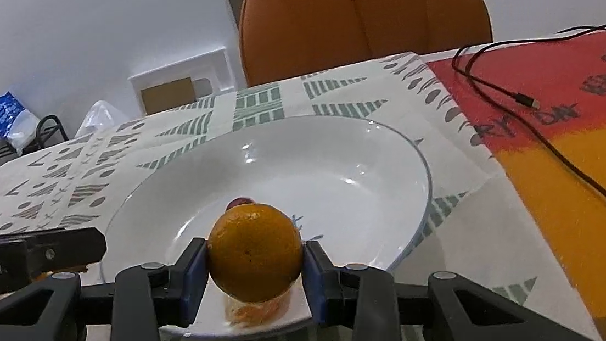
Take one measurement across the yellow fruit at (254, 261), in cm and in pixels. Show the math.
Physical size ≈ 3.3 cm
Edges: (254, 203), (254, 302)
Size in pixels = 302 − 203 = 99 px
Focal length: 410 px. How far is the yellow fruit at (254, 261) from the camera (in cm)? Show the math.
Depth = focal length × physical size / size in pixels = 410 × 3.3 / 99 = 13.7 cm
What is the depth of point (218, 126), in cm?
45.1
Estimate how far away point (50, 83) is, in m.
1.828
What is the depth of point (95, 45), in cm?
174.1
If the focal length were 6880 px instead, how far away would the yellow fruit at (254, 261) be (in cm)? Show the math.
Depth = focal length × physical size / size in pixels = 6880 × 3.3 / 99 = 229.3 cm
